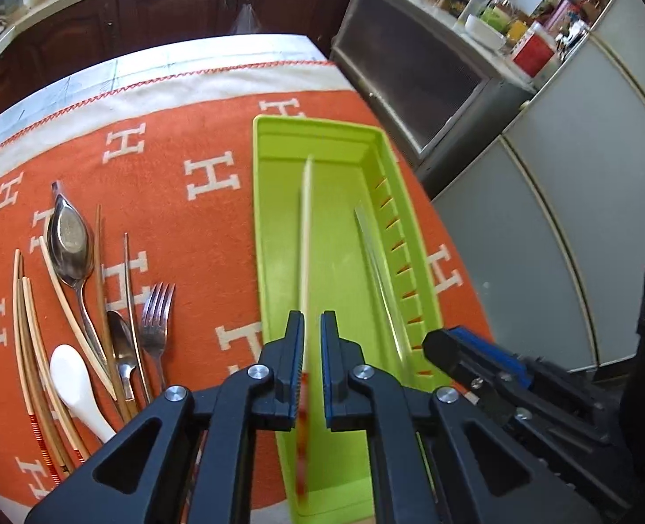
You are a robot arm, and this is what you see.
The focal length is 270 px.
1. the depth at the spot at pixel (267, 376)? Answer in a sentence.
Seen from the camera, the spot at pixel (267, 376) lies at a depth of 8cm.
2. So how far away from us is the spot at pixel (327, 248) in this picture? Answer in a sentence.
The distance between the lens and the spot at pixel (327, 248) is 22cm.
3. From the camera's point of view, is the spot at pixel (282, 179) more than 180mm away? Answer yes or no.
Yes.
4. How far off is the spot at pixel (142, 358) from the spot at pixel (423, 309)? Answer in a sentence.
The direct distance between the spot at pixel (423, 309) and the spot at pixel (142, 358) works out to 20cm.
